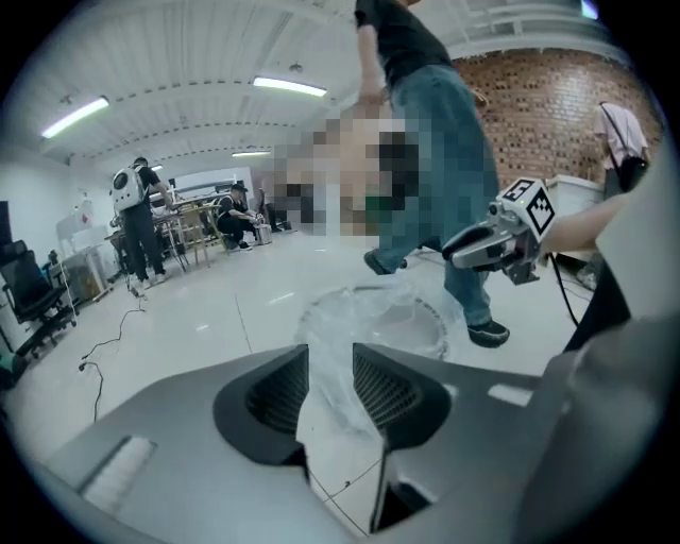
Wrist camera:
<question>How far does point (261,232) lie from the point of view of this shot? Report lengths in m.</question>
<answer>2.497</answer>
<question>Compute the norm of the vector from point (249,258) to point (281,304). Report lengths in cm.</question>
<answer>125.3</answer>
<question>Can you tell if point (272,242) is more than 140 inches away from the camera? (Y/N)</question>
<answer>N</answer>
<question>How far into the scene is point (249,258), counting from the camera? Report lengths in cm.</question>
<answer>176.9</answer>
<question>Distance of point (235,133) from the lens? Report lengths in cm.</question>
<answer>302.2</answer>
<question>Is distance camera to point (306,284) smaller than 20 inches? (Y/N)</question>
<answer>N</answer>
